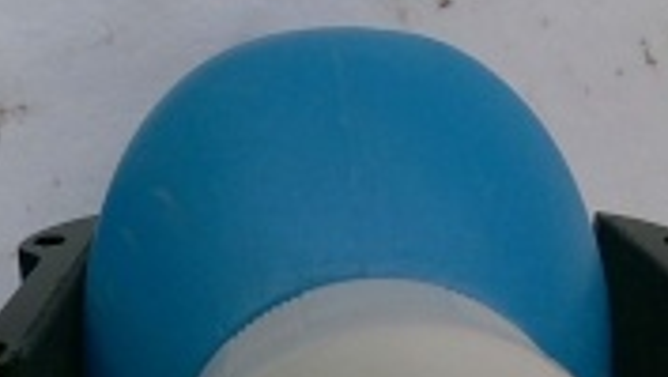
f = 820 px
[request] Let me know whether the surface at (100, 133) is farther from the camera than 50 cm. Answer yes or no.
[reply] No.
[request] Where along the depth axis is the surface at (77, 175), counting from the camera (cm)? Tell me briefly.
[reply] Roughly 23.1 cm.
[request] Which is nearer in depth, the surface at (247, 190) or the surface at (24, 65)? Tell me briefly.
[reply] Pretty sure it's the surface at (247, 190).
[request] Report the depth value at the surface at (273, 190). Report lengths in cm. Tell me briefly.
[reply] The camera is 8.3 cm from the surface at (273, 190).
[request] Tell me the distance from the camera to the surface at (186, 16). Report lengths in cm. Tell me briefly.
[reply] Looks like 22.8 cm.
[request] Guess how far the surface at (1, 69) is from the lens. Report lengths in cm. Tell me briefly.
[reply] About 22.5 cm from the camera.
